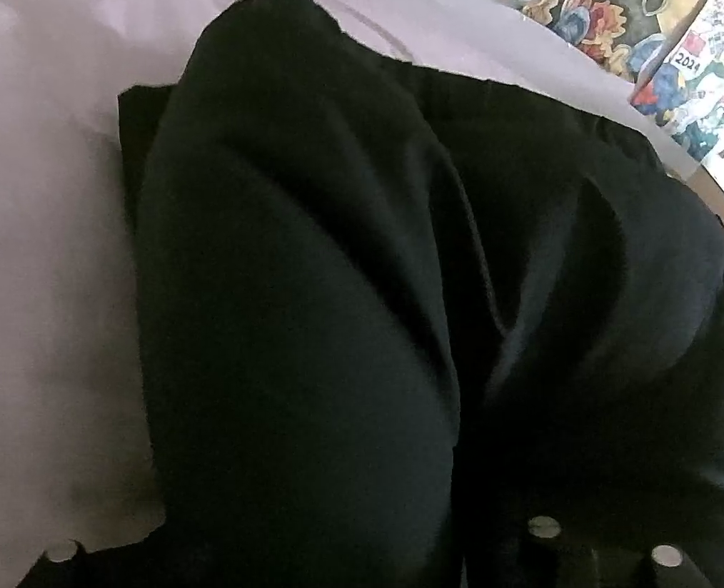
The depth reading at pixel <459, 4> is 42.2 centimeters.
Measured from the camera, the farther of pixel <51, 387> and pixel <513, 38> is pixel <513, 38>.
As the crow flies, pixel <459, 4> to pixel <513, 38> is 9.0 centimeters.
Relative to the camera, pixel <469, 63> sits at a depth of 39.3 centimeters.
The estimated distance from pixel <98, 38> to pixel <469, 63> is 35.2 centimeters.
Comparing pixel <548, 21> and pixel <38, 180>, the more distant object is pixel <548, 21>.
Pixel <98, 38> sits 15.8 centimeters from the camera.
